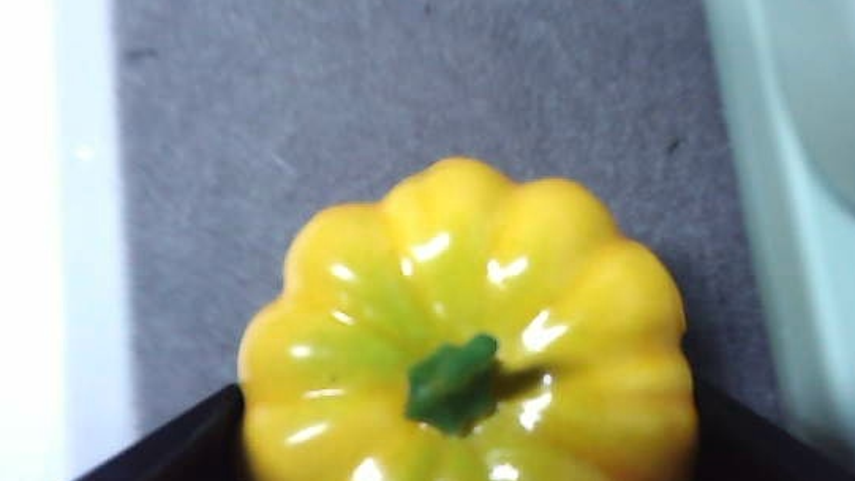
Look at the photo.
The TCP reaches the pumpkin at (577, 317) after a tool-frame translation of 0.7 in right, 0.8 in up and 0.2 in back.
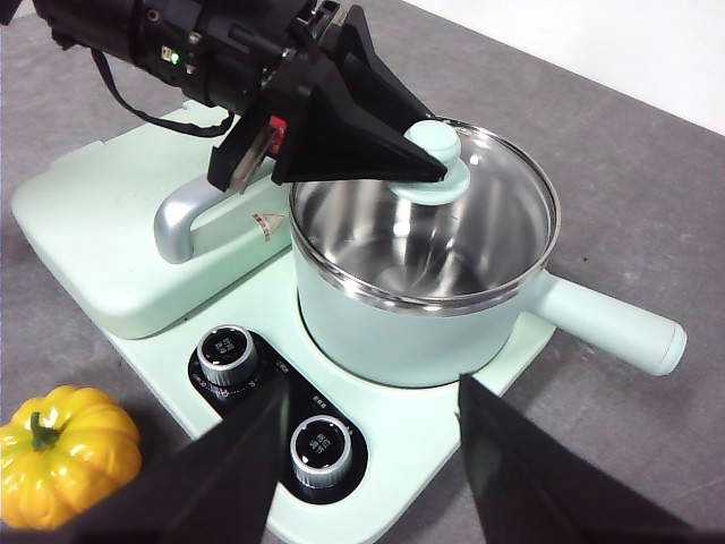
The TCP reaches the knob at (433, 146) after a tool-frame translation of 1.2 in right, 1.4 in up and 6.6 in forward.
